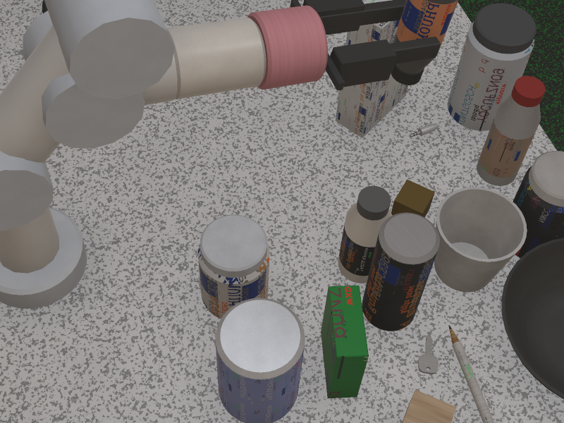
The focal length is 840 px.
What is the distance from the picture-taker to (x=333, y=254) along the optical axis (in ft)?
2.853

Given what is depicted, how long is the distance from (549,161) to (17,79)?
487mm

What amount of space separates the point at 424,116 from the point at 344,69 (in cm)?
28.7

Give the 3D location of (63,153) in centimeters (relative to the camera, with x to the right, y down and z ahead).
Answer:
(-24.2, -6.4, 93.2)

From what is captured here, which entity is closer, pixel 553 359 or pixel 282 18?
pixel 282 18

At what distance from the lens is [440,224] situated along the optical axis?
0.831m

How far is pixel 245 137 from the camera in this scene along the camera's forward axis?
3.130 ft

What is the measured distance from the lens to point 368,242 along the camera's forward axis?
0.789m

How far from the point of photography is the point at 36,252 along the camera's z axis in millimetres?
783

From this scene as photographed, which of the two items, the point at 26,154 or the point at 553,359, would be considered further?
the point at 553,359

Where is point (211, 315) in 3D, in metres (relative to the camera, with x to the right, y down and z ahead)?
(-0.069, 0.102, 0.824)

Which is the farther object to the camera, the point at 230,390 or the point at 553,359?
the point at 553,359

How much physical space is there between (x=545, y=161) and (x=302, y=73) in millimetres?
257

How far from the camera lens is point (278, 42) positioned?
69.9 centimetres

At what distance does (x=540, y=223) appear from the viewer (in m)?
0.815

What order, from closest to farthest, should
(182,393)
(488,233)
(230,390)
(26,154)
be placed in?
(26,154)
(230,390)
(182,393)
(488,233)

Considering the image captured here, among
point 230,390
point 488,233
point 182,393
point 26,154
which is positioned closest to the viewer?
point 26,154

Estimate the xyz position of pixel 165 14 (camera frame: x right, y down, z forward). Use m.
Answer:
(-0.147, -0.249, 1.064)

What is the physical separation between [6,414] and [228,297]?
0.225 metres

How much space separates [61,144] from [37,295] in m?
0.207

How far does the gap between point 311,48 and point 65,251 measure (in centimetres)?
31.3

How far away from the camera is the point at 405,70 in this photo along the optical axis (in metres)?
0.807

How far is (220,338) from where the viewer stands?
2.264 feet
